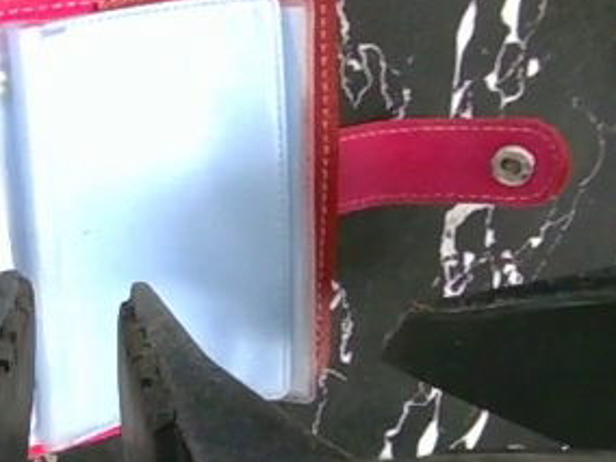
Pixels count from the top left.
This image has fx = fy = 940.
Prompt: what is distance of the surface at column 161, row 261 to the camera
(Unit: inches) Roughly is fine. Format: JSON
Response: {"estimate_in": 8}

Prompt: distance camera the surface at column 3, row 24
(Unit: inches) Roughly is fine. Format: JSON
Response: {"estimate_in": 7}

Prompt: How far away from the viewer does the surface at column 263, row 454 sit? (Unit: inches) Roughly is fine. Format: JSON
Response: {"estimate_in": 3}

Prompt: Under 20 inches from the camera, the surface at column 345, row 142? Format: JSON
Response: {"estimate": true}

